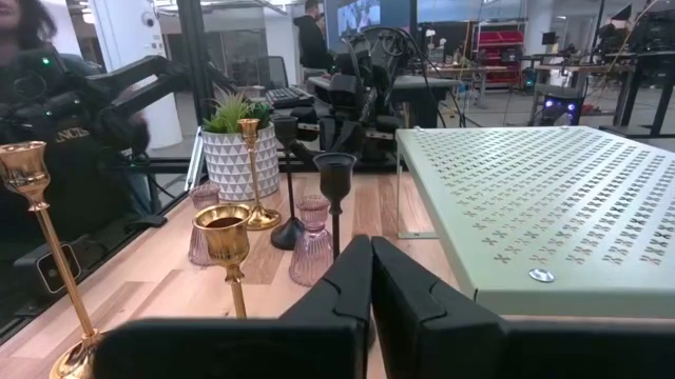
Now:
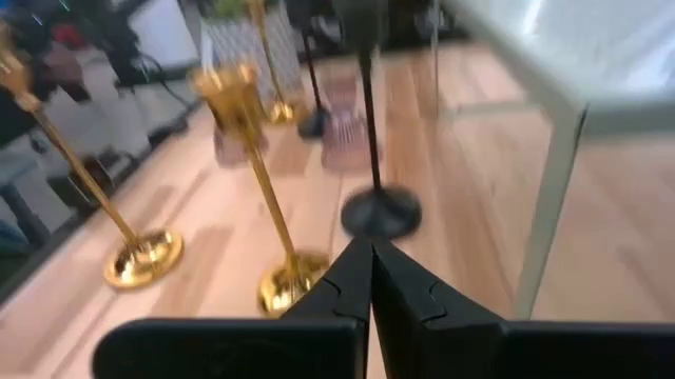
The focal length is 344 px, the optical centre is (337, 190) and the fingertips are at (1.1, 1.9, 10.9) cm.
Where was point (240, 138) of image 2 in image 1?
[224, 266]
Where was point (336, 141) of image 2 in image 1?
[305, 255]
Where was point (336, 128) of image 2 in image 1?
[306, 243]
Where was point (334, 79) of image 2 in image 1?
[309, 195]
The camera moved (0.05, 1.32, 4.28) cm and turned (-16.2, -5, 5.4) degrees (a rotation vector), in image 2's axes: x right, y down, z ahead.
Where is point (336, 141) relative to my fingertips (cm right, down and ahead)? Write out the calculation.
Same point in image 1: (305, 255)
Lens distortion: small
Corrected for the turn = (305, 255) rotated by (16.2, 5, -5.4) degrees = (337, 158)
Disparity in y = 158 - 141 = 17 px
Pixels from centre = 158 - 190 = -32 px
Depth = (focal length * move down - pixels from centre * move ahead) / disparity = (344 * 1.32 - (-32) * 4.28) / 17 = (454.08 - (-136.96)) / 17 = 591.04 / 17 = 34.8 cm
Right of the camera = (x - centre x) * depth / focal length = (336 - 337) * 34.8 / 344 = -0.1 cm
Down from the camera = (y - centre y) * depth / focal length = (141 - 190) * 34.8 / 344 = -5.0 cm
From the fingertips = (right, down, depth) - fingertips = (-0.1, -5.0, 34.8) - (1.1, 1.9, 10.9) = (-1.2, -6.9, 23.9) cm
Would the fingertips close on that exact spot? no
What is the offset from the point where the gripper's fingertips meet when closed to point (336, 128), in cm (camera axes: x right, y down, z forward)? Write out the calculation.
Same point in image 1: (306, 243)
Lens distortion: small
Corrected for the turn = (306, 243) rotated by (16.2, 5, -5.4) degrees = (337, 146)
Disparity in y = 146 - 128 = 18 px
Pixels from centre = 146 - 190 = -44 px
Depth = (focal length * move down - pixels from centre * move ahead) / disparity = (344 * 1.32 - (-44) * 4.28) / 18 = (454.08 - (-188.32)) / 18 = 642.4 / 18 = 35.7 cm
Right of the camera = (x - centre x) * depth / focal length = (336 - 337) * 35.7 / 344 = -0.1 cm
Down from the camera = (y - centre y) * depth / focal length = (128 - 190) * 35.7 / 344 = -6.4 cm
From the fingertips = (right, down, depth) - fingertips = (-0.1, -6.4, 35.7) - (1.1, 1.9, 10.9) = (-1.2, -8.3, 24.8) cm
Would the fingertips close on that exact spot? no
